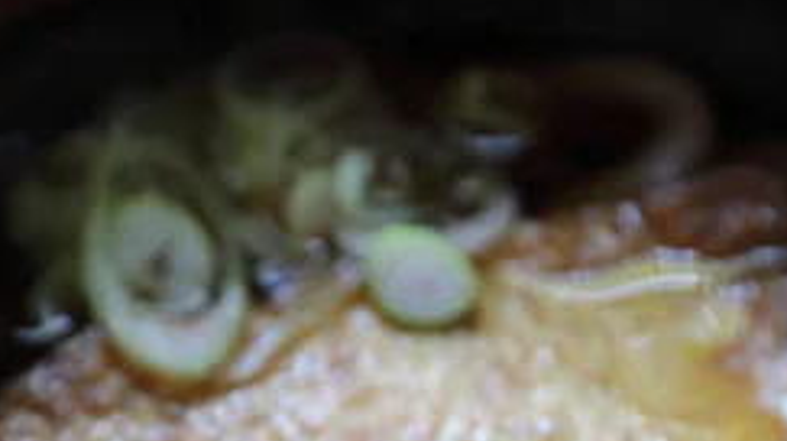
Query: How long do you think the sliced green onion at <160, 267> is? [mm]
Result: 22 millimeters.
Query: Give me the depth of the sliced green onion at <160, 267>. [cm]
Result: 28.1 centimeters.
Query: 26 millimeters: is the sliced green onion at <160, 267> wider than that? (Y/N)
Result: N.
